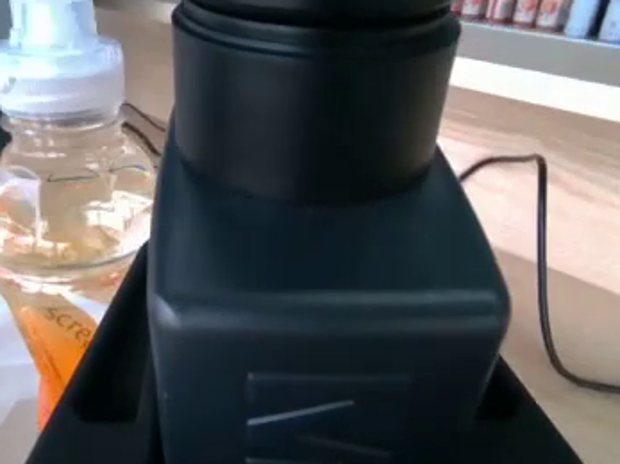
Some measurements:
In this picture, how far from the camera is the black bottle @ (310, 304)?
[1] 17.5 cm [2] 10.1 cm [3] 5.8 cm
3
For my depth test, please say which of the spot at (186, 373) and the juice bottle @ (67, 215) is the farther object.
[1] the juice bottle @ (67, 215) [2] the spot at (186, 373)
1
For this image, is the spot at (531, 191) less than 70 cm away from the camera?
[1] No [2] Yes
2
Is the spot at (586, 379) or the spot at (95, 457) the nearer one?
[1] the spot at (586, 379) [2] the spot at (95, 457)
2
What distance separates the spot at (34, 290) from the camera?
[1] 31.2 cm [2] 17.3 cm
2
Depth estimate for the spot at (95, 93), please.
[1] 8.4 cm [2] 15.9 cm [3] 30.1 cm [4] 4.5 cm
2
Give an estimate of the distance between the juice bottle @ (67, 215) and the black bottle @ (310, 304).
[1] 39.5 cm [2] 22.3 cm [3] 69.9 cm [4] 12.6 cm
4
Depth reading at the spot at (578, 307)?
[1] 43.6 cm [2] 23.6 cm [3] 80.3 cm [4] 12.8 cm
1
